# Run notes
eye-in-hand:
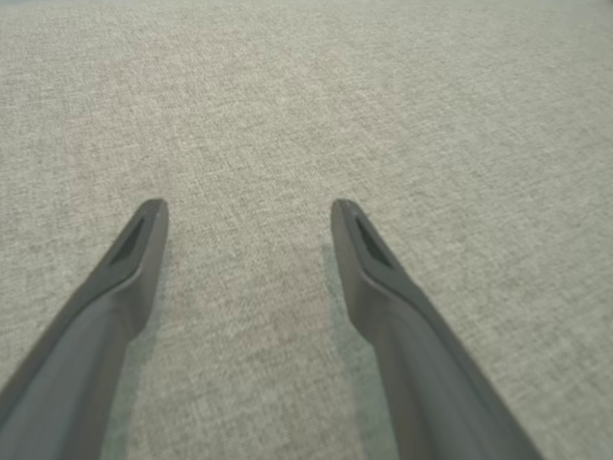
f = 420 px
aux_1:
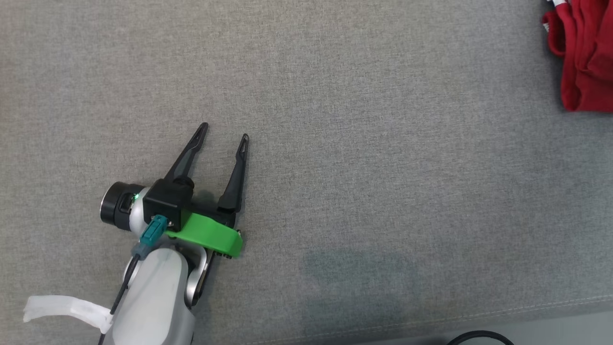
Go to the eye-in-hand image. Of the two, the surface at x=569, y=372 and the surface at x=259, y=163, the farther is the surface at x=259, y=163.
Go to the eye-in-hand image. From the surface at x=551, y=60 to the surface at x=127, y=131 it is 217 mm.
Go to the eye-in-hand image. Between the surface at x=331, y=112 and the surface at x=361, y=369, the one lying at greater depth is the surface at x=331, y=112.
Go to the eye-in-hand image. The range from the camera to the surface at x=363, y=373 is 97 mm.
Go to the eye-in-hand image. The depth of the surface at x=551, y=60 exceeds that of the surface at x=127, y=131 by 94 mm.
